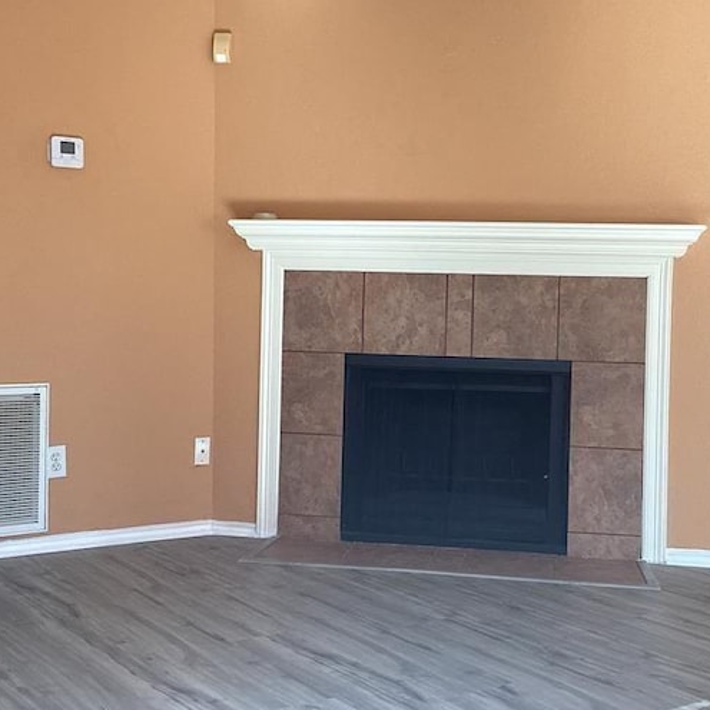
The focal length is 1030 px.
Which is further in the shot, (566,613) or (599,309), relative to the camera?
(599,309)

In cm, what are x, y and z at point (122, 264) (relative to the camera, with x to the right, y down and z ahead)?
(-90, -35, 399)

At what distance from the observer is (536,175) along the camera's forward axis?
12.9 feet

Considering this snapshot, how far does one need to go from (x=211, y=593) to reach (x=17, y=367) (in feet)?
3.72

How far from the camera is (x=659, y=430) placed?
386 centimetres

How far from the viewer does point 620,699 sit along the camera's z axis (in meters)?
2.59

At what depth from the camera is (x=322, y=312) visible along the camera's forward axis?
4.08 metres

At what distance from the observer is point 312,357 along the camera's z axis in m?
4.09

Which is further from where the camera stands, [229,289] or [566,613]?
[229,289]

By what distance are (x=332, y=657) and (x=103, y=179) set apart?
6.75 ft

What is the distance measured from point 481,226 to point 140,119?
139cm

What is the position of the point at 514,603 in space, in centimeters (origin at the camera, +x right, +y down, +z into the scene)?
(52, 81, 338)

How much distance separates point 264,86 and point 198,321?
976mm

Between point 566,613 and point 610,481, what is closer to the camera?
point 566,613

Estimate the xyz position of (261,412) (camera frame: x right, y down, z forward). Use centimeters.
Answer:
(-37, 23, 413)

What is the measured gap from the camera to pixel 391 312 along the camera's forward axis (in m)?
4.02

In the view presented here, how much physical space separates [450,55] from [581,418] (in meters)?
1.49

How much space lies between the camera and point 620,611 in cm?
330

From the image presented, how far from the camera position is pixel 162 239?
4.07 m

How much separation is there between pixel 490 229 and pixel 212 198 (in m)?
1.15

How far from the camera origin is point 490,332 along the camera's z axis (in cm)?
396
